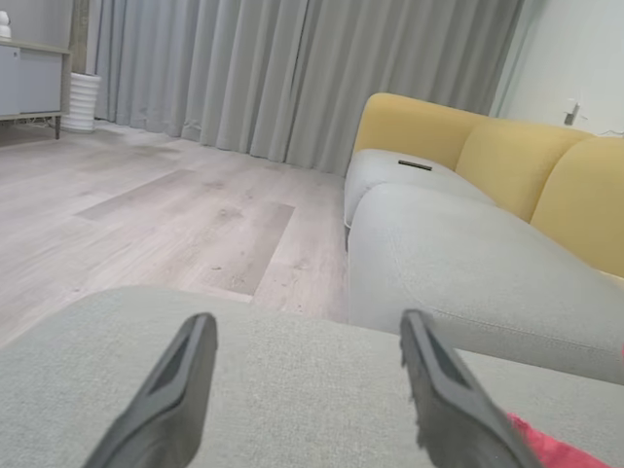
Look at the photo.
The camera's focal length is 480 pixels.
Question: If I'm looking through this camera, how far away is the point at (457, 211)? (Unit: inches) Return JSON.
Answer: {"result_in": 53.2}

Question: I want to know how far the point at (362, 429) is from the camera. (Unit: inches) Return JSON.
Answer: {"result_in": 13.1}

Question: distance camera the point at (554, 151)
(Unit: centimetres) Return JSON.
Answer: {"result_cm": 173.7}

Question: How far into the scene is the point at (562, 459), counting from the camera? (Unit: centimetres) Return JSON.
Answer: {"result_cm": 28.3}

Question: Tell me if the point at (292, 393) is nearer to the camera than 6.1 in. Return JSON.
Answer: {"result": false}

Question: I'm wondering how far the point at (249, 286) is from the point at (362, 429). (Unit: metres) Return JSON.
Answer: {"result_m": 1.144}

